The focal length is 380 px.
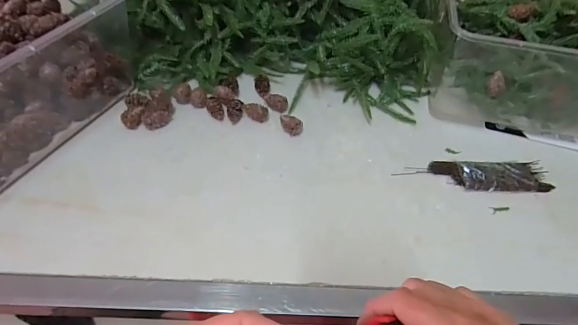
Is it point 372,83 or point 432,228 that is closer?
point 432,228

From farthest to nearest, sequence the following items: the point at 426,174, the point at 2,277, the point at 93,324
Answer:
the point at 93,324
the point at 426,174
the point at 2,277

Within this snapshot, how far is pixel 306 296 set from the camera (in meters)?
0.375

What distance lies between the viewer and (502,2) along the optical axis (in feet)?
1.898

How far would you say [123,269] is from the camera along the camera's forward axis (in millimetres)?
382

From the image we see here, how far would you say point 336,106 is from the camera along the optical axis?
549mm

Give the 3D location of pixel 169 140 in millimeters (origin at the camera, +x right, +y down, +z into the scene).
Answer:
(-155, -29, 492)

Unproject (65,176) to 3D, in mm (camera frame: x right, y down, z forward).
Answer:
(-259, 16, 440)

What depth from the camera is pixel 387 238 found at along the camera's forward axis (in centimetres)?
42.0

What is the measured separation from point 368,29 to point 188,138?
11.47 inches

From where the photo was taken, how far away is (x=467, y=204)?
0.453 m

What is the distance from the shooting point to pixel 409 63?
1.815 feet

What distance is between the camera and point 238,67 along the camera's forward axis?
558 mm

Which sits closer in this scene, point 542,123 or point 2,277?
point 2,277

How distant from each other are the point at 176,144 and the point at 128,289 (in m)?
0.189

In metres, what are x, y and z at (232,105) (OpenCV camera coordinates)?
(-0.077, -0.077, 0.514)

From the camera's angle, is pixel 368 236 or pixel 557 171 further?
pixel 557 171

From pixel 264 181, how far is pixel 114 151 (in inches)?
7.43

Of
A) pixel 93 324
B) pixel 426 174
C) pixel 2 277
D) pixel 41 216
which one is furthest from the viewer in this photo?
pixel 93 324

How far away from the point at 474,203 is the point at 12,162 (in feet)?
1.763

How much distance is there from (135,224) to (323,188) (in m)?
0.218

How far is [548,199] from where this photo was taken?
1.522ft

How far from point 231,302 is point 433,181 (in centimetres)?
28.0
